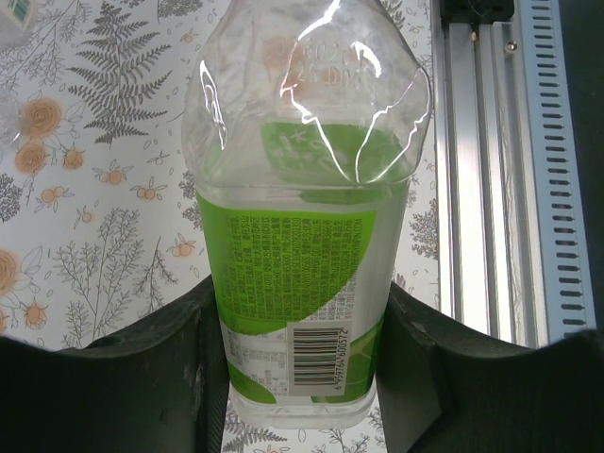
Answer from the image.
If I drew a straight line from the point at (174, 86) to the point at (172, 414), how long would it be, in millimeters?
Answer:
339 millimeters.
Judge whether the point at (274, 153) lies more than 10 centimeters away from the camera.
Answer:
Nope.
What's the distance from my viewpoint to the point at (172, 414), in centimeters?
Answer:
7.7 centimeters.
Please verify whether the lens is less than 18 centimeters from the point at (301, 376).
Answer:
Yep.
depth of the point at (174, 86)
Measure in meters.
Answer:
0.353 meters.
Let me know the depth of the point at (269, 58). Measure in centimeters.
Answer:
8.0 centimeters.
